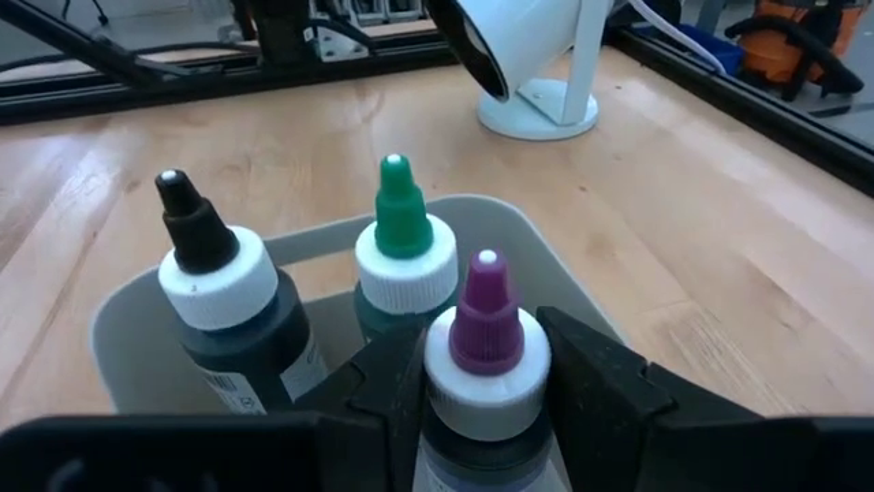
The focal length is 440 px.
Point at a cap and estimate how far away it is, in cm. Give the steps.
Location: (486, 340)
Edge pixels: (456, 312), (518, 312)
Apparent span = 518 - 456 = 62 px
Real span ≈ 1.1 cm
Distance = focal length · real span / apparent span = 440 · 1.1 / 62 = 7.8 cm
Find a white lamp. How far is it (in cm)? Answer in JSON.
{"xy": [508, 34], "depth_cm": 28.1}
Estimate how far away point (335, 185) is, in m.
0.320
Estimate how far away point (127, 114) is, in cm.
42.5
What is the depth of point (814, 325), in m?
0.212
